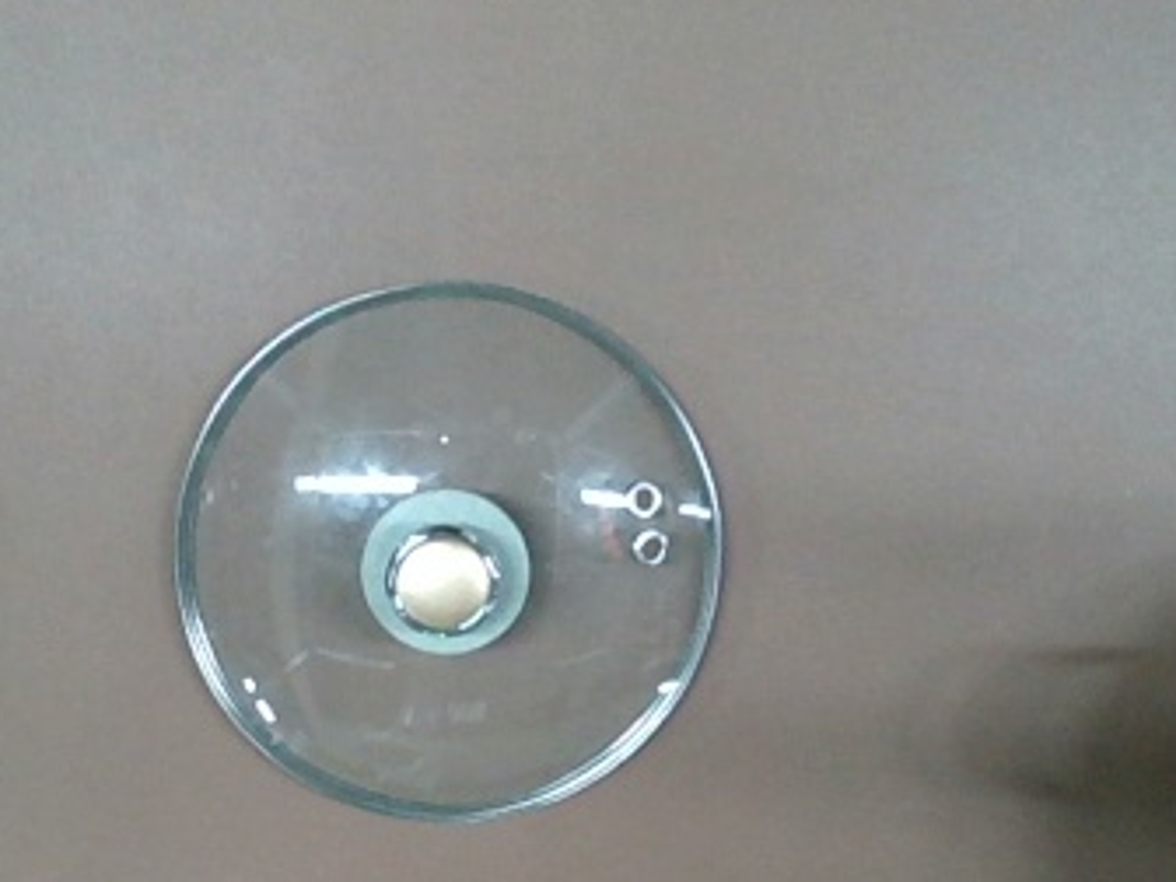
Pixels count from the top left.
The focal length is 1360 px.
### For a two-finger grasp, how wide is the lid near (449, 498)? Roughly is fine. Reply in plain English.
My estimate is 0.24 meters.

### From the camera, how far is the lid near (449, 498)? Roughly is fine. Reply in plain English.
Its depth is about 0.57 meters.

